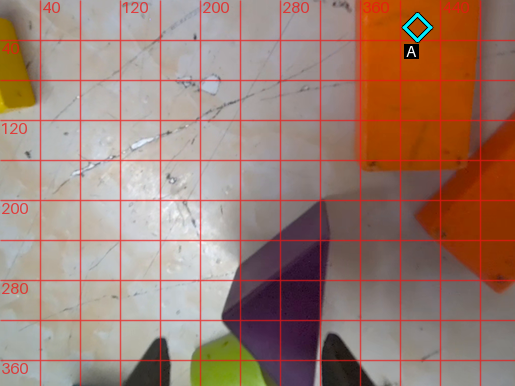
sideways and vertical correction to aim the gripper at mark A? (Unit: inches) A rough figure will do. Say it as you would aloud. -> two inches right, three inches up
